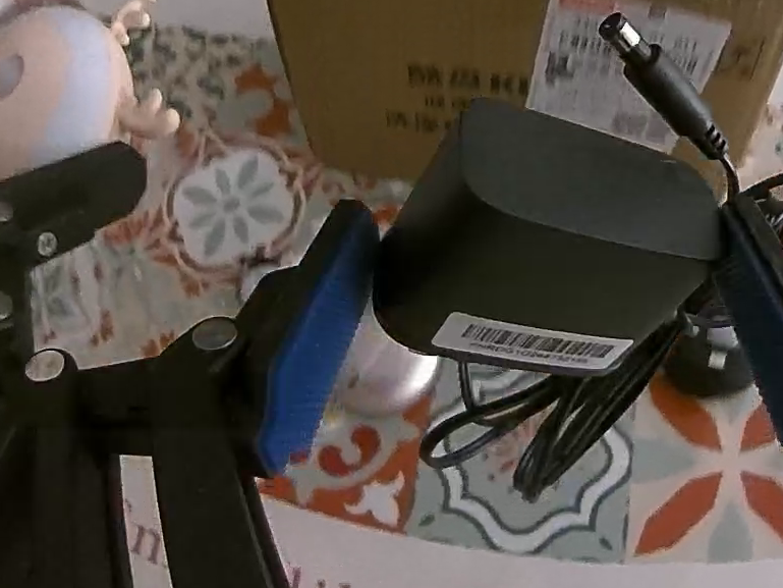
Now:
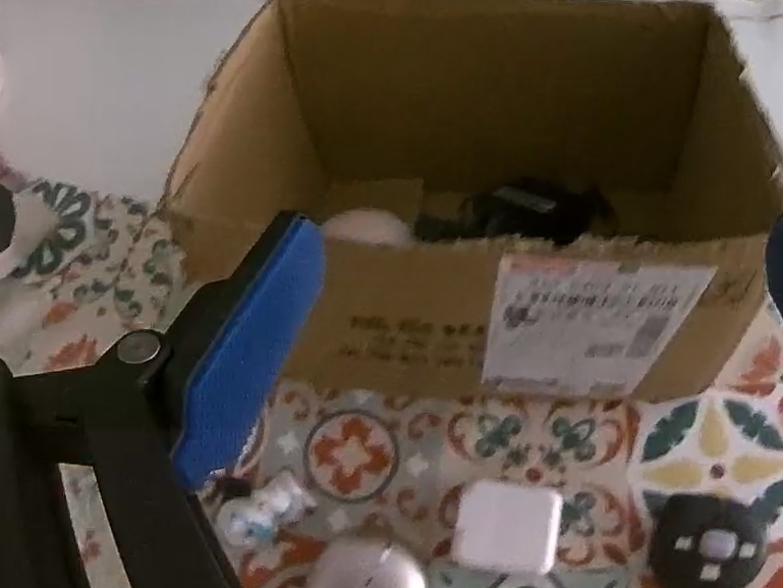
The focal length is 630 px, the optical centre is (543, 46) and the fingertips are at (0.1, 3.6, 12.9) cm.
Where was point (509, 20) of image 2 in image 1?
out of view
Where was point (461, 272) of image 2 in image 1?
[515, 7]
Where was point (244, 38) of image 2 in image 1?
out of view
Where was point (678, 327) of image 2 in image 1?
[697, 97]
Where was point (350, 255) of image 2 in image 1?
out of view
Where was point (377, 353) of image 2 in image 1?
[424, 121]
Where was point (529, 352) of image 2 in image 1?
[566, 112]
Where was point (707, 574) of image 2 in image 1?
[713, 361]
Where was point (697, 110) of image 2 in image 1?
out of view
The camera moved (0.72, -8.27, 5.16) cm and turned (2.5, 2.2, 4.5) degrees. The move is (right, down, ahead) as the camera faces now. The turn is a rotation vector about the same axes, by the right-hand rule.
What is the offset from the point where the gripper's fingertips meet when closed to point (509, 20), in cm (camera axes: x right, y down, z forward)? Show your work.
In image 1: out of view, so can't triangulate
Depth: about 31.4 cm
Right of the camera = (x - centre x) * depth / focal length = (509 - 543) * 31.4 / 630 = -1.7 cm
Down from the camera = (y - centre y) * depth / focal length = (20 - 46) * 31.4 / 630 = -1.3 cm
From the fingertips = (right, down, depth) - fingertips = (-1.7, -1.3, 31.4) - (0.1, 3.6, 12.9) = (-1.8, -4.9, 18.5) cm
Between the fingers? no
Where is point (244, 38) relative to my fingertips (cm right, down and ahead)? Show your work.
In image 1: out of view, so can't triangulate
Depth: about 27.8 cm
Right of the camera: about -14.3 cm
Down from the camera: about -0.4 cm
From the fingertips = (right, down, depth) - fingertips = (-14.3, -0.4, 27.8) - (0.1, 3.6, 12.9) = (-14.4, -4.0, 14.9) cm
Between the fingers? no
